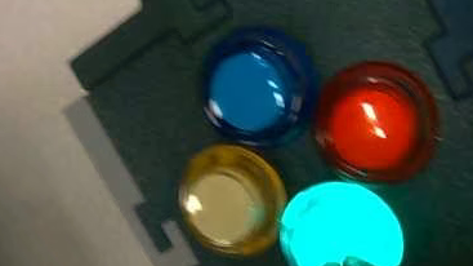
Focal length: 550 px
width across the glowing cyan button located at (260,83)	2.9 cm
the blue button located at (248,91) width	2.2 cm
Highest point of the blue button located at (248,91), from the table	9.4 cm
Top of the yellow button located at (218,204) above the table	9.5 cm
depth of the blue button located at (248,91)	14.2 cm
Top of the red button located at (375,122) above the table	9.4 cm
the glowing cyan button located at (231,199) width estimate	2.8 cm
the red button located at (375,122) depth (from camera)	13.6 cm
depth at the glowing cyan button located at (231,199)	15.1 cm
